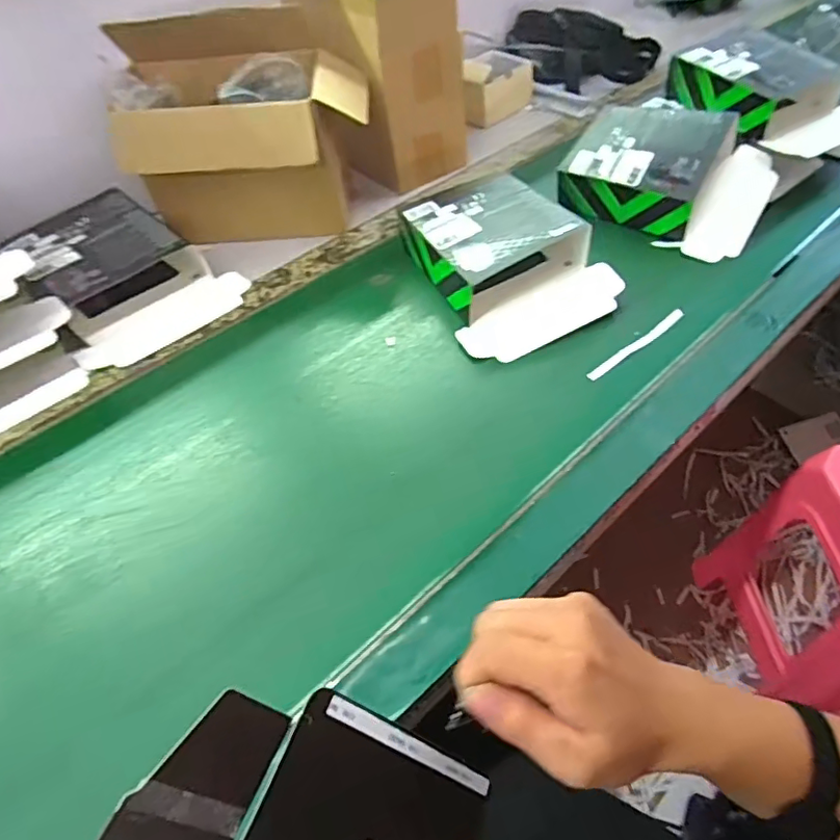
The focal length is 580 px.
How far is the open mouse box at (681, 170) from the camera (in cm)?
75.7
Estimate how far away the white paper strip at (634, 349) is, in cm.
62.5
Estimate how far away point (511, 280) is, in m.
0.65
